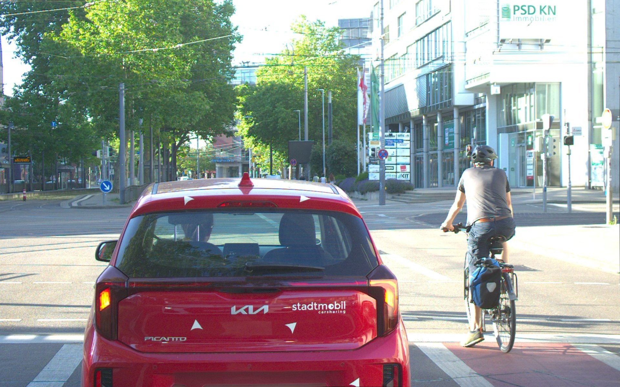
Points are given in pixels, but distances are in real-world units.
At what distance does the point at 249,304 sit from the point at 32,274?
39.9 feet

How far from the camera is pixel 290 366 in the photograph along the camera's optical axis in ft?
16.7

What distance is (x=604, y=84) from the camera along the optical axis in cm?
6380

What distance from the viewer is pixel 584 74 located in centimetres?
6684

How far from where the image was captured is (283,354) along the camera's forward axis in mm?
5104

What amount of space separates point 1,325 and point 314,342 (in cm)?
680

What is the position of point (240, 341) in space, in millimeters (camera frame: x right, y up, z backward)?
(-312, -693, -5091)

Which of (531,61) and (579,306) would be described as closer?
(579,306)

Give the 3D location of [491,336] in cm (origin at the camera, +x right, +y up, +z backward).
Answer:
(160, -128, -966)

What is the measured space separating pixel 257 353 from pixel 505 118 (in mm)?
71874

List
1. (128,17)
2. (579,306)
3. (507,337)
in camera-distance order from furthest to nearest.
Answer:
(128,17)
(579,306)
(507,337)

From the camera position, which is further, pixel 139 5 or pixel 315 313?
pixel 139 5

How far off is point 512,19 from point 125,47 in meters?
22.9

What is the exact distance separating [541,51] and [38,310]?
5769cm

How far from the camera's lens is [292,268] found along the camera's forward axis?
5147 millimetres

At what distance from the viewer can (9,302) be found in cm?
1302

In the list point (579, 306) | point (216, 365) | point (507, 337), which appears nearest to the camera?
point (216, 365)

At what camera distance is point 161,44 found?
6225 centimetres

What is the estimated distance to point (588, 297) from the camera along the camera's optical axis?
14.3 meters

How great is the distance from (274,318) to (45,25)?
7602 cm

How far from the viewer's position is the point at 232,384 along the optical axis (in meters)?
5.10

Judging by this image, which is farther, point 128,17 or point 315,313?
point 128,17

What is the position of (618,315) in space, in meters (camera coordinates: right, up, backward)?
(3.51, -1.41, -12.51)
